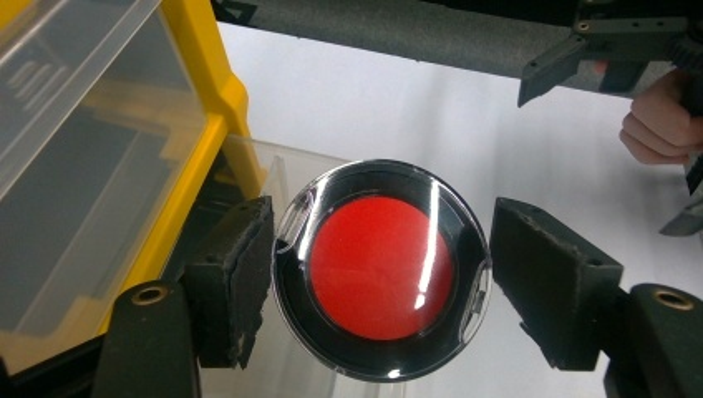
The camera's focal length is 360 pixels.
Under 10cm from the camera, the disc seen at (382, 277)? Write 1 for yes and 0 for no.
1
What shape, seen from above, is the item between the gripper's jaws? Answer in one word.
Round
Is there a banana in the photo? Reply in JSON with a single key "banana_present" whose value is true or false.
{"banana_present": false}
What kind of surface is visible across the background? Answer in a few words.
A plain, whitish surface
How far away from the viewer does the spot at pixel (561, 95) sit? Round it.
around 35cm
